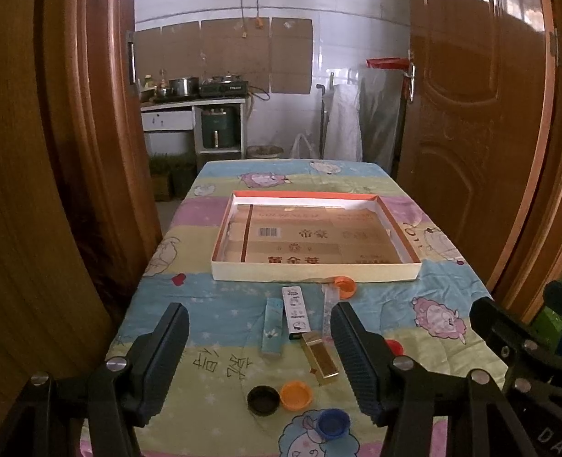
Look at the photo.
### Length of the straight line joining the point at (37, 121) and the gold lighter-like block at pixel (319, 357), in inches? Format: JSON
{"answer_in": 13.9}

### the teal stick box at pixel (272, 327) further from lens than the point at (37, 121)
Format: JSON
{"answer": true}

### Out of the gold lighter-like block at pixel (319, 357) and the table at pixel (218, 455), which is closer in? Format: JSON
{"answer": "table"}

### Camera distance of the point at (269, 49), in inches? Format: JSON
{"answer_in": 76.0}

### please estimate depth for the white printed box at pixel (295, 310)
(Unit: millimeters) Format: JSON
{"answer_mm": 328}

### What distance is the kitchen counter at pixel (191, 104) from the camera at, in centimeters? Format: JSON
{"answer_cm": 164.0}

